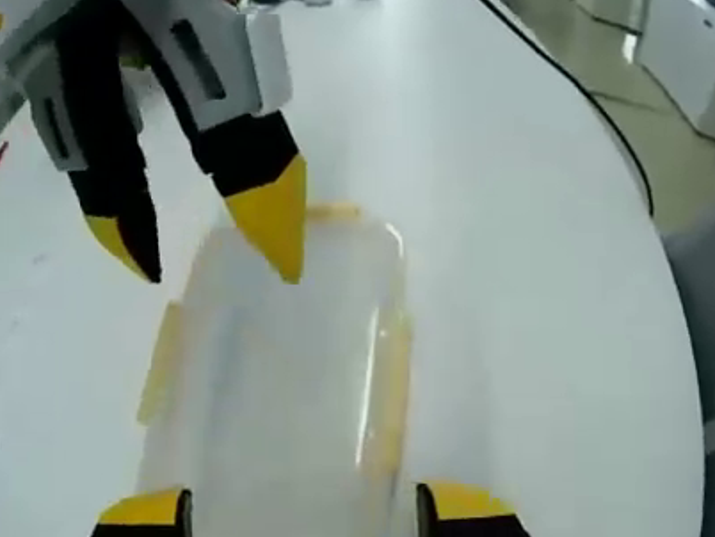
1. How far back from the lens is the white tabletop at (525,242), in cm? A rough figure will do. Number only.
26
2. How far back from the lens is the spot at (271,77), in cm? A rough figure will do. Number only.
9
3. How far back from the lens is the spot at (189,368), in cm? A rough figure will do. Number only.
23
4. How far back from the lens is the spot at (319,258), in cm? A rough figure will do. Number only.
26
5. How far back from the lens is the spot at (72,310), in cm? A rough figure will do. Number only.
27
